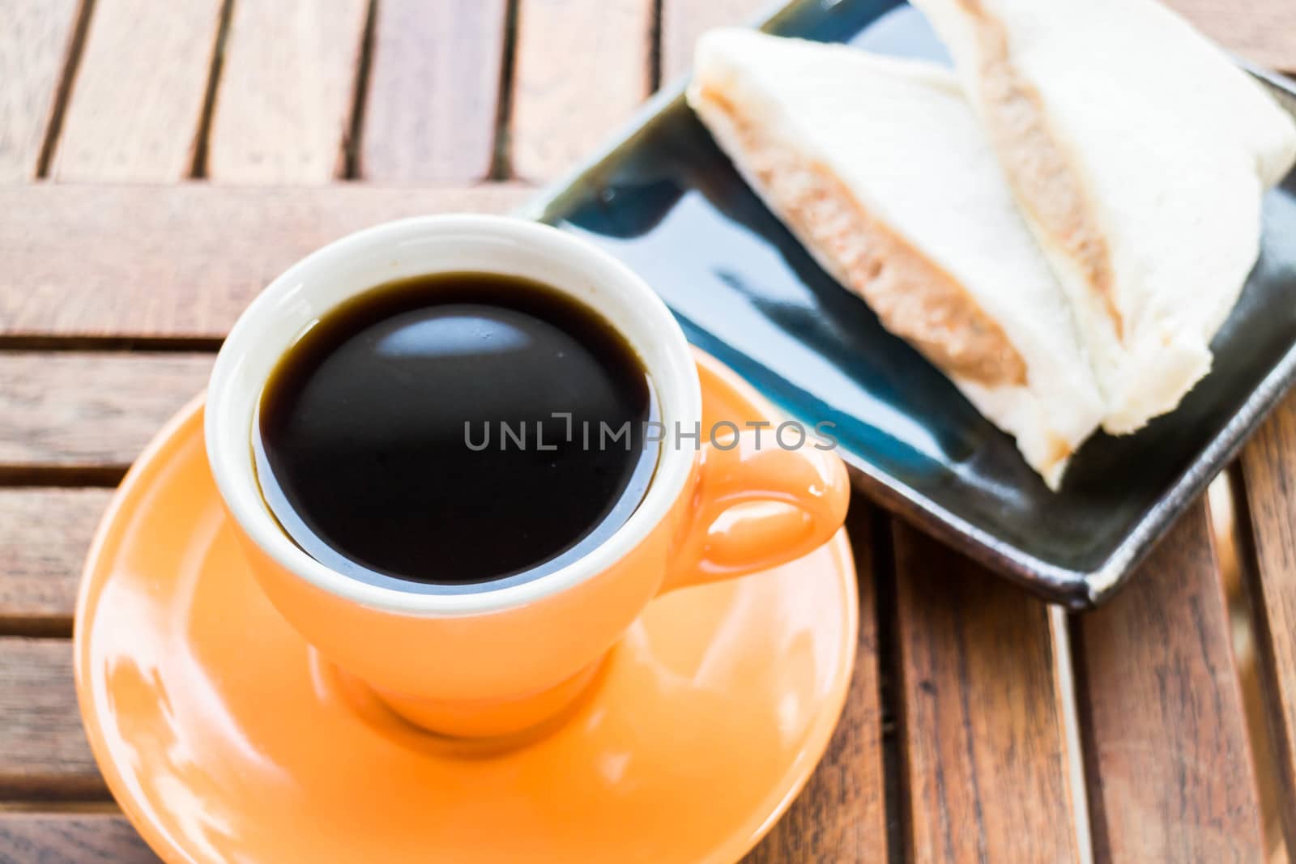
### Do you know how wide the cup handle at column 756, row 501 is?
Around 23 mm.

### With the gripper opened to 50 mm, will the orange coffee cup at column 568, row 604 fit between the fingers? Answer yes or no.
No.

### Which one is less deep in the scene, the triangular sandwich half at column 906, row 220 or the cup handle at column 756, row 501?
The cup handle.

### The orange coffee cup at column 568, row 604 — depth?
Around 243 mm.

